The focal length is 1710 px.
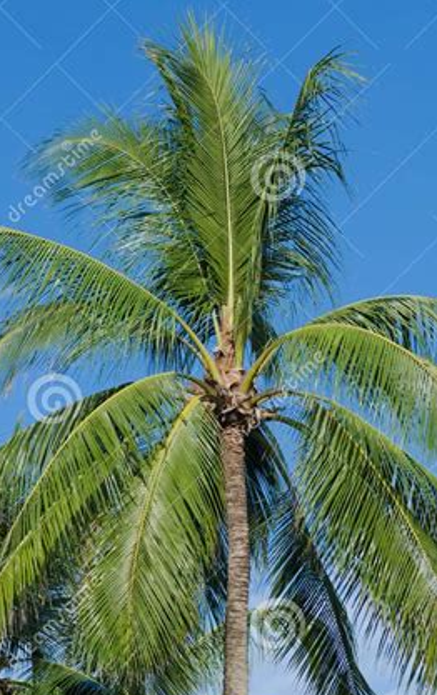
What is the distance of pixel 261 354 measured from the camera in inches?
593

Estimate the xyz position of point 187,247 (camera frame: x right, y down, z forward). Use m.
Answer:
(-0.29, -0.94, 16.00)

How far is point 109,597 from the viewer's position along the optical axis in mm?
13877

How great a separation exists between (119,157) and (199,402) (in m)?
2.73

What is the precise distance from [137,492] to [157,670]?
1.50m

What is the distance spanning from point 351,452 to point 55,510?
104 inches

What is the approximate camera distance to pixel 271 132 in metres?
16.2

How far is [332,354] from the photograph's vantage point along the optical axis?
48.1 feet

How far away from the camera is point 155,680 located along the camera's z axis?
16.7m

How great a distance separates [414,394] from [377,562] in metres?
1.54

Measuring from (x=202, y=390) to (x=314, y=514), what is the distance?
156cm

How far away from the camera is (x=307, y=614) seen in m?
16.7

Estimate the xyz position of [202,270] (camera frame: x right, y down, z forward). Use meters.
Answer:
(-0.15, -0.71, 15.90)

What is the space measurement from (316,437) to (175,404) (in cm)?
127

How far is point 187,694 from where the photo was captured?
17.4 metres

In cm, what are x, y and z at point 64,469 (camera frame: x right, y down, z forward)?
(-129, 102, 1425)

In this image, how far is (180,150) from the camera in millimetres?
16159

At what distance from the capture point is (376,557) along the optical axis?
14784 mm
